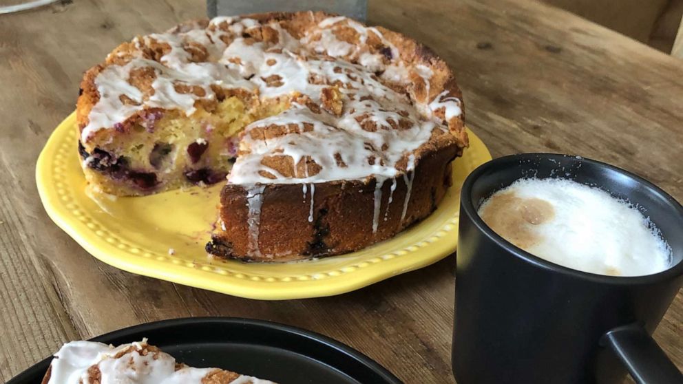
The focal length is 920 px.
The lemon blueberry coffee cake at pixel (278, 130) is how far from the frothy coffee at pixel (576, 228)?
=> 8.4 inches
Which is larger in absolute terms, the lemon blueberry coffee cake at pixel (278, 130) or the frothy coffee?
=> the lemon blueberry coffee cake
